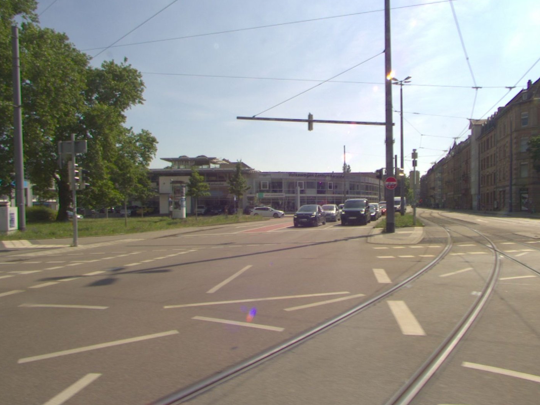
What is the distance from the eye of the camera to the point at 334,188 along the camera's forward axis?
7194cm

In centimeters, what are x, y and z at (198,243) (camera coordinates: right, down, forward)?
(-307, 170, 1644)

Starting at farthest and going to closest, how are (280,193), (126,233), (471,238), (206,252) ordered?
1. (280,193)
2. (126,233)
3. (471,238)
4. (206,252)

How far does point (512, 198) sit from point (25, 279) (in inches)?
2428

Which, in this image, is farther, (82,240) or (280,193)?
(280,193)

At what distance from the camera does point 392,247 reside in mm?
12698

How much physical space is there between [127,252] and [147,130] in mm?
34420

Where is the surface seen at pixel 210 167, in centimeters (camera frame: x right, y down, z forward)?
(-1130, -643, 7359)

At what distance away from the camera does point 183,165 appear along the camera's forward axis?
244 feet

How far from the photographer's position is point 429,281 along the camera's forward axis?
23.6 feet

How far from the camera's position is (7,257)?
12.9 metres

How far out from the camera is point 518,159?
52.4 metres

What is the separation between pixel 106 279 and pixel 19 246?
9.68m

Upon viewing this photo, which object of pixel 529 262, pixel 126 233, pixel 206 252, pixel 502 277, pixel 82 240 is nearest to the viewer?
pixel 502 277

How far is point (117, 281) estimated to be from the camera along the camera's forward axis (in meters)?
7.70

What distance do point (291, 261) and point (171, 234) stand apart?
13.6 meters

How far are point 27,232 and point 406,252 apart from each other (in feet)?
56.6

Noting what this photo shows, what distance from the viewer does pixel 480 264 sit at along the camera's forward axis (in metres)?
9.08

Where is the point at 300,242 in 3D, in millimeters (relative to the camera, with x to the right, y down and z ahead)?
(1293, 1569, 15426)

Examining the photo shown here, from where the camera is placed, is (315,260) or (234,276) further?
(315,260)

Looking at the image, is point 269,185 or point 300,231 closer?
point 300,231

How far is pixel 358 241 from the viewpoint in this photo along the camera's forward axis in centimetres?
1484

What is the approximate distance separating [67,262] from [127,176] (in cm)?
1673
